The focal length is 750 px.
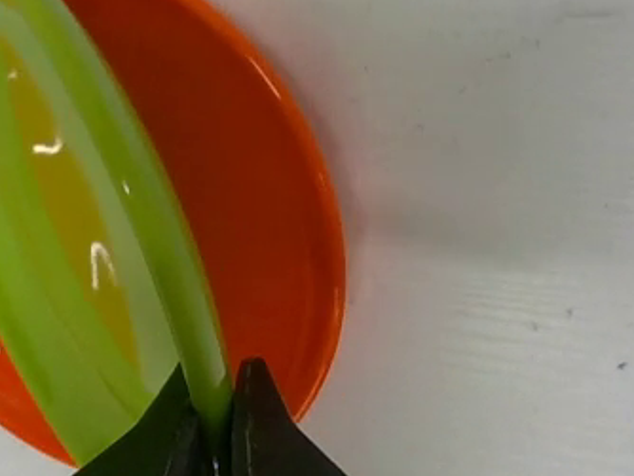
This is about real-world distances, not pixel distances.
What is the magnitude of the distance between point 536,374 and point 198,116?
0.101m

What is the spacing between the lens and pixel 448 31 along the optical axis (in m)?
0.161

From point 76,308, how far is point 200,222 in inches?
1.46

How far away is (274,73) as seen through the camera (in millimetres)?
166

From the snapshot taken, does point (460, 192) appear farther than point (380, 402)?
No

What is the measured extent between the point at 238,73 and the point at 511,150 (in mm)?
62

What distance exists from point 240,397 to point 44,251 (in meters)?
0.086

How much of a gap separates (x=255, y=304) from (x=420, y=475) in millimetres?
67

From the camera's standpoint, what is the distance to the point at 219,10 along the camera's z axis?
0.173 m

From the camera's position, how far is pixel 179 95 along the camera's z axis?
175 mm

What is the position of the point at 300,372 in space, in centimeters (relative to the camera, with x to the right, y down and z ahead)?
(-0.4, 3.4, 18.8)

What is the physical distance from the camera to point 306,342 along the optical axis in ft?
0.607

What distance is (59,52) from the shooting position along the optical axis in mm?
135

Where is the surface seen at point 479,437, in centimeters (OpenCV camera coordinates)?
(4.1, 5.1, 19.3)

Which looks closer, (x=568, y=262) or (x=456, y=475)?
(x=568, y=262)

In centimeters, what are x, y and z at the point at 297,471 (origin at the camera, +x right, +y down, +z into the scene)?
(-0.2, 2.7, 8.6)

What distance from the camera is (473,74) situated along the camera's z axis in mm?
162

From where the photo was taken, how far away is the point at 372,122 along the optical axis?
172mm

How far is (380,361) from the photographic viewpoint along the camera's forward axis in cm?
19.4

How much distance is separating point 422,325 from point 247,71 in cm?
7.4

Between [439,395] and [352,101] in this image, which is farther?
[439,395]
